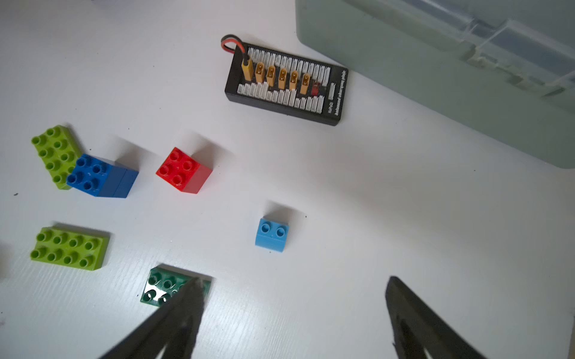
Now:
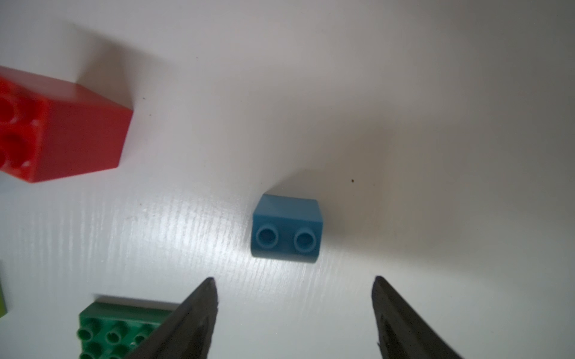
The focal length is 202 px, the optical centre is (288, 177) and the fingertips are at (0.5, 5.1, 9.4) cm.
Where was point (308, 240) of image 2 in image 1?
[281, 232]
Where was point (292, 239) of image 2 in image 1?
[275, 231]
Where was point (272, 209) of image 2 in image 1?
[267, 220]
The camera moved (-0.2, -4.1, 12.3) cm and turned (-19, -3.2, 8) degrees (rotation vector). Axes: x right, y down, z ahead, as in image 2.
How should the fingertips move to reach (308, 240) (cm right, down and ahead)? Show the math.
Match in image 1: (281, 232)
Lens distortion: small
Without the rotation = (281, 232) rotated by (19, 3.2, -8) degrees = (295, 164)
Disparity in y = 164 - 240 = -76 px
Pixels from centre = 164 - 177 = -13 px
Depth = (focal length * move down - pixels from centre * move ahead) / disparity = (202 * (-4.1) - (-13) * 12.3) / (-76) = (-828.2 - (-159.9)) / (-76) = -668.3 / (-76) = 8.8 cm
Right of the camera = (x - centre x) * depth / focal length = (308 - 288) * 8.8 / 202 = 0.9 cm
Down from the camera = (y - centre y) * depth / focal length = (240 - 177) * 8.8 / 202 = 2.7 cm
From the fingertips = (right, down, depth) - fingertips = (0.9, 2.7, 8.8) - (0.5, 5.1, 9.4) = (0.4, -2.4, -0.6) cm
Between the fingers? no
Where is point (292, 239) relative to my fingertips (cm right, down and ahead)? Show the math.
Match in image 1: (275, 231)
Lens distortion: small
Without the rotation = (275, 231) rotated by (19, 3.2, -8) degrees = (289, 163)
Disparity in y = 163 - 239 = -76 px
Pixels from centre = 163 - 177 = -14 px
Depth = (focal length * move down - pixels from centre * move ahead) / disparity = (202 * (-4.1) - (-14) * 12.3) / (-76) = (-828.2 - (-172.2)) / (-76) = -656 / (-76) = 8.6 cm
Right of the camera ≈ 0.2 cm
Down from the camera ≈ 2.5 cm
From the fingertips = (right, down, depth) - fingertips = (0.2, 2.5, 8.6) - (0.5, 5.1, 9.4) = (-0.3, -2.6, -0.8) cm
Between the fingers? no
